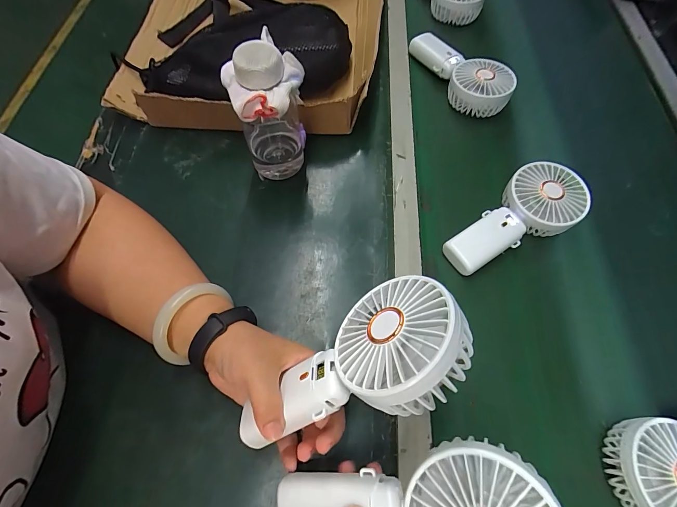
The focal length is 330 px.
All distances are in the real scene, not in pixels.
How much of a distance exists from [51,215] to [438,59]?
0.52 m

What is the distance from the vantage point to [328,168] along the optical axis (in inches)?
17.16

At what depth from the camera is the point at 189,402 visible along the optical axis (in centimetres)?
30.8

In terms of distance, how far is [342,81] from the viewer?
48.8 centimetres

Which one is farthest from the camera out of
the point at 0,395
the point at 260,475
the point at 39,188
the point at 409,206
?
the point at 409,206

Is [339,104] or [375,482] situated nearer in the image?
[375,482]

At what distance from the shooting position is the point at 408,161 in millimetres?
439

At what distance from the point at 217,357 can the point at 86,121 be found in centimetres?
185.7

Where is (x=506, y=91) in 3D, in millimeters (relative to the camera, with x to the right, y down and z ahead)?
(227, -219, 445)

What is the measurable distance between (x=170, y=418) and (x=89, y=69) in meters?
1.79

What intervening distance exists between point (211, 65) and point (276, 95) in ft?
0.60

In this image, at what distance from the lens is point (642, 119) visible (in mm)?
614

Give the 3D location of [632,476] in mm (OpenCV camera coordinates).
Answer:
(241, 184, 270)

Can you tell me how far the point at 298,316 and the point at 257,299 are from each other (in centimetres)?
5.0

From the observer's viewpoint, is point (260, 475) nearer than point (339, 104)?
Yes

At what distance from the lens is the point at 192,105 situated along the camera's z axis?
39.6 cm

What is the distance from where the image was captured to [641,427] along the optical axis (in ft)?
0.93

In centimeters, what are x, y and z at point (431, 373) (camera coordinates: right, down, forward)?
(5.0, 6.5, 17.7)

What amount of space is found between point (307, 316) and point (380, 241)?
4.76 inches

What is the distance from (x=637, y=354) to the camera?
36.1 centimetres

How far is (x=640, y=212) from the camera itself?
1.429ft

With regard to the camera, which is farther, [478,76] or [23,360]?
[478,76]

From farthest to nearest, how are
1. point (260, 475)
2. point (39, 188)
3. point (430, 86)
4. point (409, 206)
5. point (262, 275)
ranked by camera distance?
1. point (430, 86)
2. point (409, 206)
3. point (262, 275)
4. point (260, 475)
5. point (39, 188)
